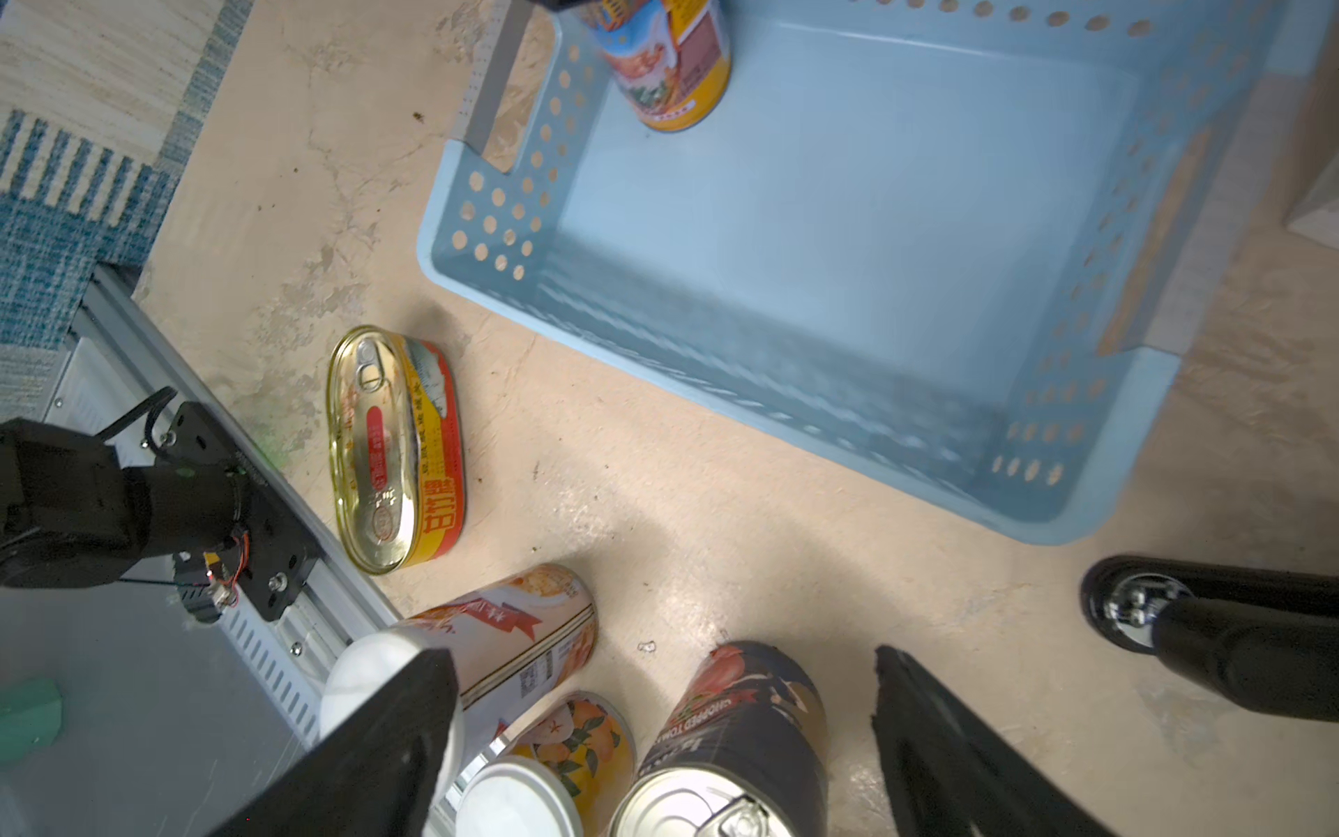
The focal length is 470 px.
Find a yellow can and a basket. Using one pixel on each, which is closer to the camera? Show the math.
Yellow can: at (397, 460), depth ≈ 29.4 cm
Basket: at (913, 263), depth ≈ 24.1 cm
Comparison: 24.1 < 29.4
Closer to the camera: basket
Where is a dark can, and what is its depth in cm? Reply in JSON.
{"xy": [732, 774], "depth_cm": 15.8}
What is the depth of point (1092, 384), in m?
0.16
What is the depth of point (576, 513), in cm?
29.7
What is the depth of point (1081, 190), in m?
0.22
